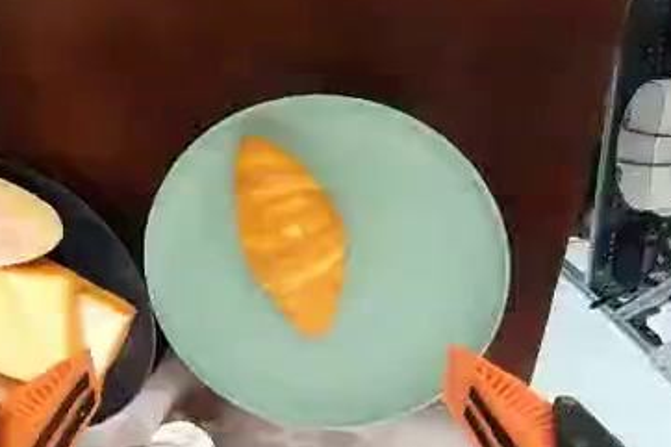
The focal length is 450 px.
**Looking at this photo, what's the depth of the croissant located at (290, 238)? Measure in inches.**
11 inches

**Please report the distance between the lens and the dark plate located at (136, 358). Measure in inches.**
15 inches

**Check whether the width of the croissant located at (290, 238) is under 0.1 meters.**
yep

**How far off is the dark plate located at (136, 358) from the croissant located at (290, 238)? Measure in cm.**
19 centimeters

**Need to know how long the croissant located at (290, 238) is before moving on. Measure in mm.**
119 millimeters

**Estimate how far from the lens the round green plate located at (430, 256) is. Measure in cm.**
30 centimeters

